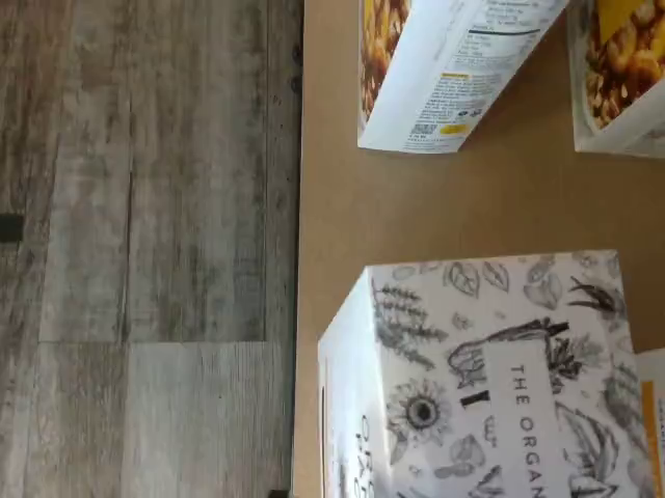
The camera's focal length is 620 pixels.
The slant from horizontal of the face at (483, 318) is 4 degrees.
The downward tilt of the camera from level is 75 degrees.
